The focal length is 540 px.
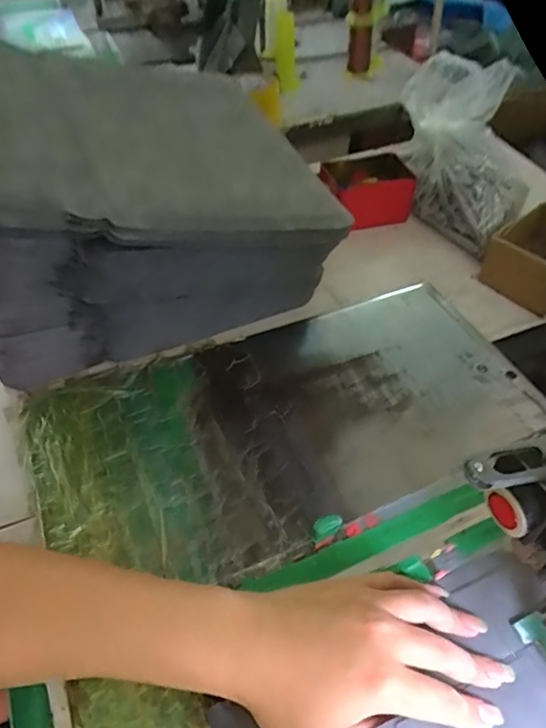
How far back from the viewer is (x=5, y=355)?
20.11 inches

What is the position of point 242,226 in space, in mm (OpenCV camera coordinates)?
(-26, -117, 458)

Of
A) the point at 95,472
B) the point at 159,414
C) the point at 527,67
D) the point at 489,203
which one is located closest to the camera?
the point at 95,472

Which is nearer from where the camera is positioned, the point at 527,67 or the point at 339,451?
the point at 339,451

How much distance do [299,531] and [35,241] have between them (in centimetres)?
30.0

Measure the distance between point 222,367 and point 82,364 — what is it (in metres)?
0.145

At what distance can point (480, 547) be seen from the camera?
1.339 feet

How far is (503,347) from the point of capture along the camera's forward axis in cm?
57.0

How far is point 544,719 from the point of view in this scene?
333 mm

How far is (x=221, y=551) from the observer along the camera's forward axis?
40.8 cm

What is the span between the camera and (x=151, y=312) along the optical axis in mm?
518

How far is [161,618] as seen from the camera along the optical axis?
315mm

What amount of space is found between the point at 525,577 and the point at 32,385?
474mm

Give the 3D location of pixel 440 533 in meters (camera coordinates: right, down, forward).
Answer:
(0.130, 0.131, 0.416)

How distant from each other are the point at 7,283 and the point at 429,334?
1.325 feet

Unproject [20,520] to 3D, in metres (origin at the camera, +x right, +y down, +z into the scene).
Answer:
(-0.207, 0.128, 0.442)

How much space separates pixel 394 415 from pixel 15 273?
1.135 ft

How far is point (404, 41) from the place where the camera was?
1.391 metres

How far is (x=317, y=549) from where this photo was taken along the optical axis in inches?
16.02

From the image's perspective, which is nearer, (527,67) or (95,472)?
(95,472)

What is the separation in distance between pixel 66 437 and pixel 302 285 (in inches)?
10.98

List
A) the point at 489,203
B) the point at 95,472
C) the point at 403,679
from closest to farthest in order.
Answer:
the point at 403,679
the point at 95,472
the point at 489,203

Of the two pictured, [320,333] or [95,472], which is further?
[320,333]
